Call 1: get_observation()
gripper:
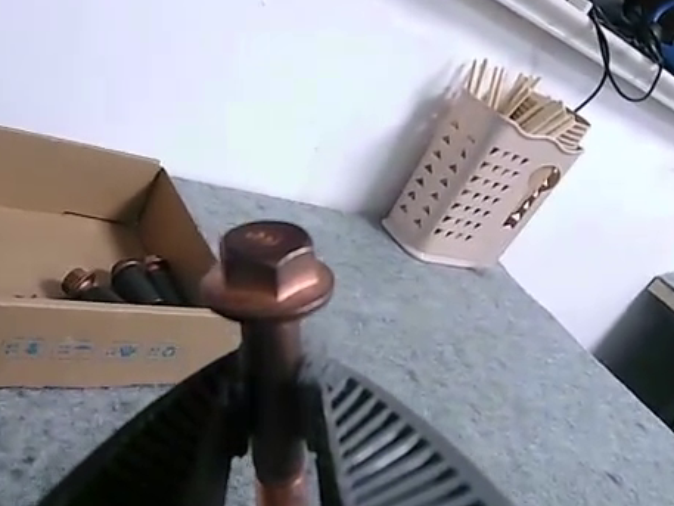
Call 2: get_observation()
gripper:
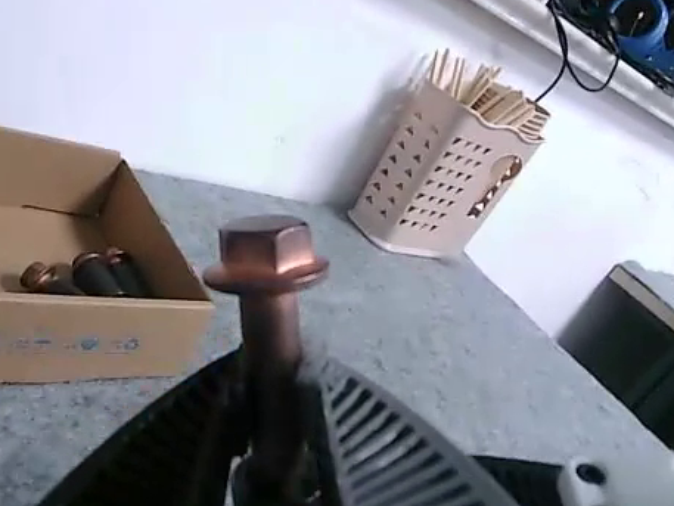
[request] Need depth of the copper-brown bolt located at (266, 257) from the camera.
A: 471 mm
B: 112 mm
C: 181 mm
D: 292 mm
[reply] B
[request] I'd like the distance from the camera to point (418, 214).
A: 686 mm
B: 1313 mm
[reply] A
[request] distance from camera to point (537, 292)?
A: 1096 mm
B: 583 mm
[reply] A
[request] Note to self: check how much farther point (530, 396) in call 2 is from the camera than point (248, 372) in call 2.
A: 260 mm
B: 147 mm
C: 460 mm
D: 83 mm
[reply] C
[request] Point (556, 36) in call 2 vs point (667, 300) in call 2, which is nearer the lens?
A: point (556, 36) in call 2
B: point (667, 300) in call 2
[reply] A
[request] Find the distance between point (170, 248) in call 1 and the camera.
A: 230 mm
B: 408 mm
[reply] B
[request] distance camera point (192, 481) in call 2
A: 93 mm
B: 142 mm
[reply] A
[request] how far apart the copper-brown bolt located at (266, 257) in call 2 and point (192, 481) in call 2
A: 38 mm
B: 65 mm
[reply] A
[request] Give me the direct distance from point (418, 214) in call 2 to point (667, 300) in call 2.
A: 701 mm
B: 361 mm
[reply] A
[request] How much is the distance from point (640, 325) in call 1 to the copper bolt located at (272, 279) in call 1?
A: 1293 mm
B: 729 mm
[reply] A
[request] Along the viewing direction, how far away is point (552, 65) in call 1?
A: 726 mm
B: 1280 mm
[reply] A
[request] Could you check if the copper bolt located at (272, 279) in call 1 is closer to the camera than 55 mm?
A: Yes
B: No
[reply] B
